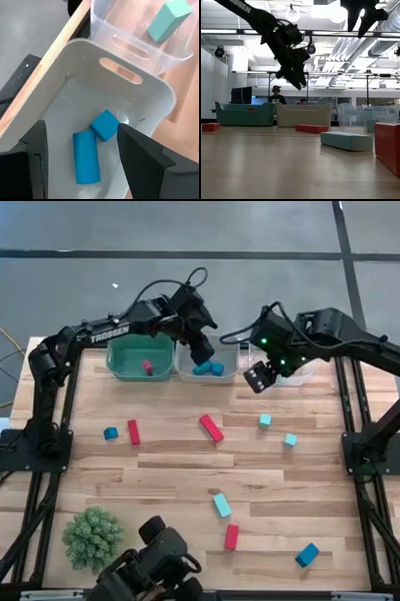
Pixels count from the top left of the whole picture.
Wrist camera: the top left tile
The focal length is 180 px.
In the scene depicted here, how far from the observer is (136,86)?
0.804 ft

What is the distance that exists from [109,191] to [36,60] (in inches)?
22.37

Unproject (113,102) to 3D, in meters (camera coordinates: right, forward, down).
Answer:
(0.020, 0.269, 0.005)

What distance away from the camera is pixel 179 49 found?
321mm

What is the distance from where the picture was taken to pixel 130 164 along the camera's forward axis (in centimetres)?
8.8

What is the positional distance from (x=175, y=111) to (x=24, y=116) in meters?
0.219

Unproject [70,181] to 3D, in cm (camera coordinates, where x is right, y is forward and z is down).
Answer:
(-3.7, 22.8, 10.7)

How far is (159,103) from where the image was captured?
223mm

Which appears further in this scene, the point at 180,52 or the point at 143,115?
the point at 180,52

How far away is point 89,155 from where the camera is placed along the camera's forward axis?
0.216m

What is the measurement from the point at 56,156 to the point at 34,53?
110.5 centimetres

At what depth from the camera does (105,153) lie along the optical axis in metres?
0.246

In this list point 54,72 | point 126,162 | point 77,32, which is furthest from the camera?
point 77,32

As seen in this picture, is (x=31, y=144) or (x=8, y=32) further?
(x=8, y=32)

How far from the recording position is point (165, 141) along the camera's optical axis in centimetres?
26.7

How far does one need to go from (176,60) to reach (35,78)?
0.626 ft

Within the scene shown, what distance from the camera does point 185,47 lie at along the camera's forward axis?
323 millimetres
